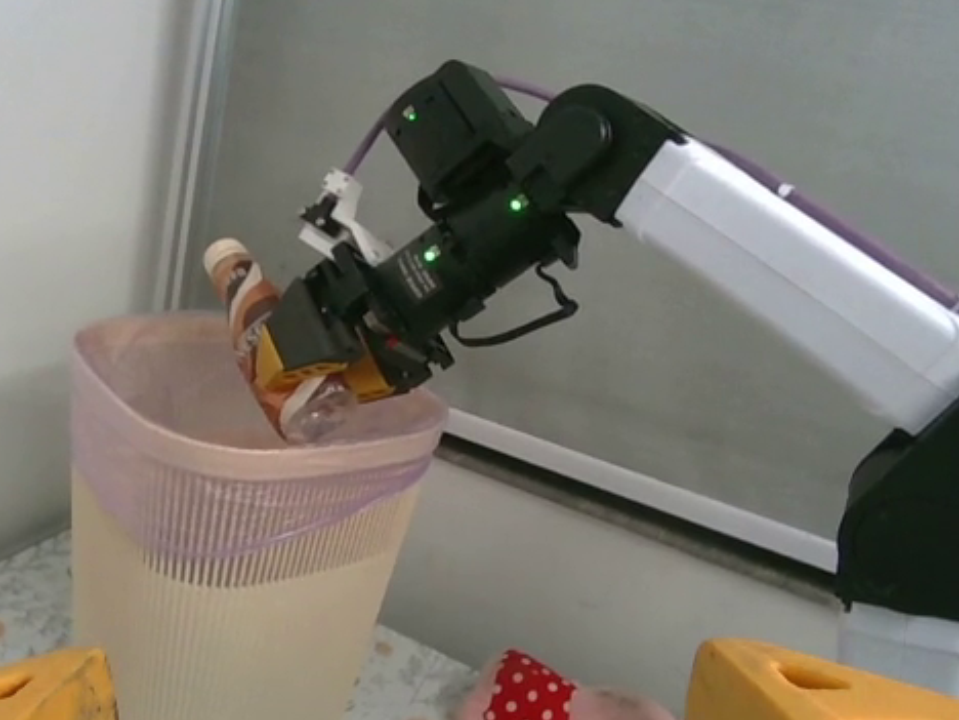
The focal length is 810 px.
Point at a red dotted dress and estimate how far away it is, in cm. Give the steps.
Pixel: (531, 696)
Edges: (494, 691), (568, 715)
Span in pixels = sqrt((568 - 494)^2 + (715 - 691)^2) = 78 px
Physical span: about 6.4 cm
Distance from the camera = focal length * physical span / span in pixels = 810 * 6.4 / 78 = 66.5 cm
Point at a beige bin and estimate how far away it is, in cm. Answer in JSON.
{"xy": [236, 552], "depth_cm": 50.1}
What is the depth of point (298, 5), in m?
0.847
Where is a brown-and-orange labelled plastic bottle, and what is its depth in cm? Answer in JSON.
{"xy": [304, 413], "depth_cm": 51.8}
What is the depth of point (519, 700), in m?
0.686
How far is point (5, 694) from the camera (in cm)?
8.0
